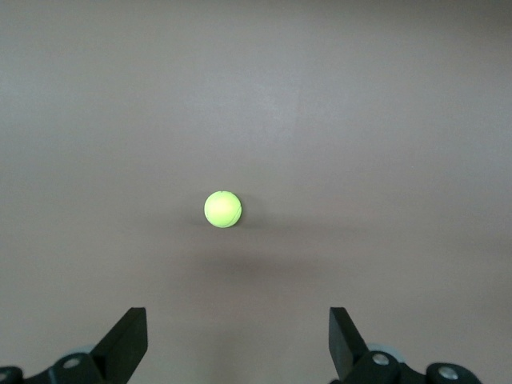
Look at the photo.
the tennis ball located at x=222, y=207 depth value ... 53.4 centimetres
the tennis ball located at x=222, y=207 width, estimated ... 6.4 centimetres
